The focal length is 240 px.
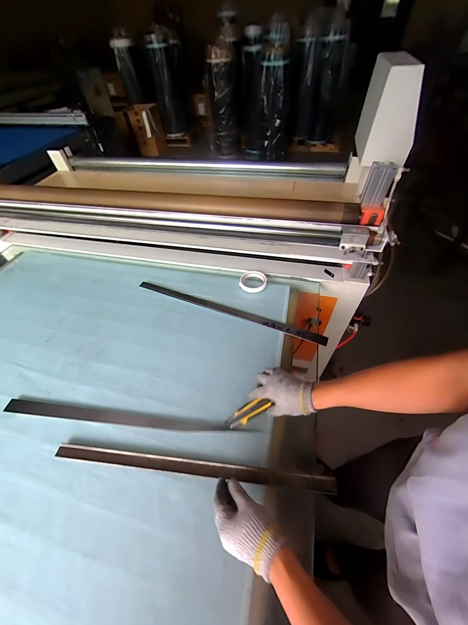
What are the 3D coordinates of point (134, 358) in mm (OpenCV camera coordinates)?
(-285, 132, 682)

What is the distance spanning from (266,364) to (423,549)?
0.41m

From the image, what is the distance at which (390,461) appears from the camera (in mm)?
521

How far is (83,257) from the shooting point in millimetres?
1019

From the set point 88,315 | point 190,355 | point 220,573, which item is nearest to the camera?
point 220,573

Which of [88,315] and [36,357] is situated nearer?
[36,357]

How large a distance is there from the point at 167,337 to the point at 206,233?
36.8 cm

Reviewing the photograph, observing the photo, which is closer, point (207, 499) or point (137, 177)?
point (207, 499)

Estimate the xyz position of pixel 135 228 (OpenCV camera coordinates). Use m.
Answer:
(-0.349, -0.298, 0.844)

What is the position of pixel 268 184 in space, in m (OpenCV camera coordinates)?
(0.174, -0.639, 1.192)

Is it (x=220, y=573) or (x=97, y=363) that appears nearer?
(x=220, y=573)

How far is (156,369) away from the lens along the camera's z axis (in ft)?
2.16

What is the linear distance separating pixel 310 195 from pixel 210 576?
1.33 metres

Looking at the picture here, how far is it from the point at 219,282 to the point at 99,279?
1.563 feet

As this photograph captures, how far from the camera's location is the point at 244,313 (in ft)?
2.44

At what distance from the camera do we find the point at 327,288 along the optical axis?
83.9cm

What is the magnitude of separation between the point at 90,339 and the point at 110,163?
112.9 centimetres

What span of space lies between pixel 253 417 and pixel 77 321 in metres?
0.64

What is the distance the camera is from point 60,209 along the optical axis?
0.91 m

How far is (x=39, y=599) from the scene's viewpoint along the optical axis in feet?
1.28

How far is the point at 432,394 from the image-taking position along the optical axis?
1.166ft

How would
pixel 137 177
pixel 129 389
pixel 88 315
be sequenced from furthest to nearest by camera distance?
pixel 137 177, pixel 88 315, pixel 129 389

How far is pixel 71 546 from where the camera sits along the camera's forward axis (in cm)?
43.0
